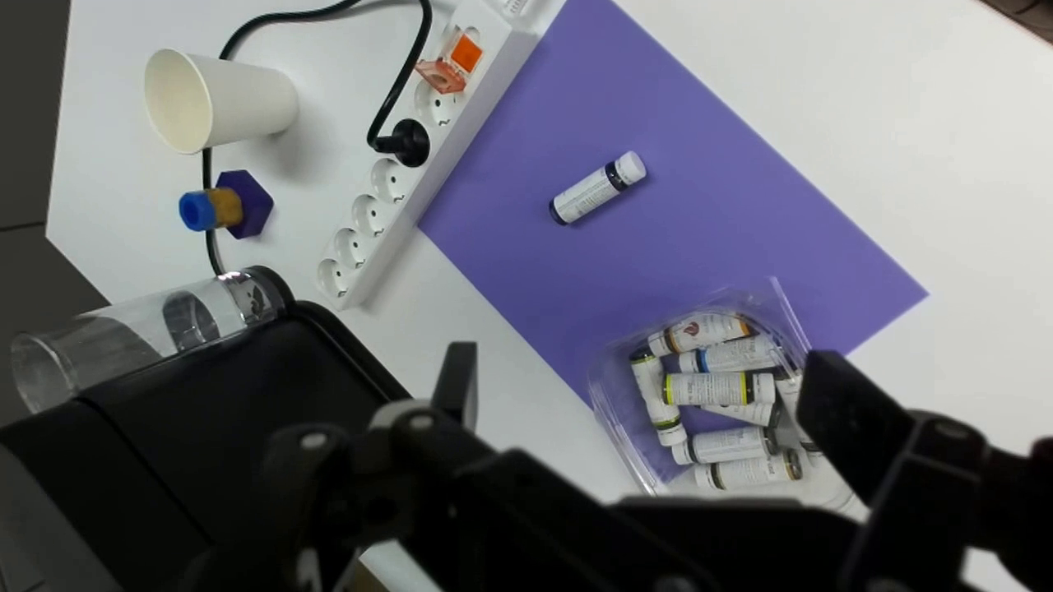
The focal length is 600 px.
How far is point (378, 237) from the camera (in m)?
0.553
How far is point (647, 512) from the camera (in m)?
0.095
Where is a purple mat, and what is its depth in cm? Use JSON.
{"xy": [707, 223], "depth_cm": 45.0}
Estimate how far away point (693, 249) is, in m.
0.461
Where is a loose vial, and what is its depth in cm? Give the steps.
Position in the image: (595, 191)
Opposite edges: (554, 216), (642, 160)
Apparent size = sqrt((642 - 554)^2 + (216 - 160)^2) = 104 px
Actual size ≈ 8.0 cm
Depth = focal length * actual size / apparent size = 600 * 8.0 / 104 = 46.2 cm
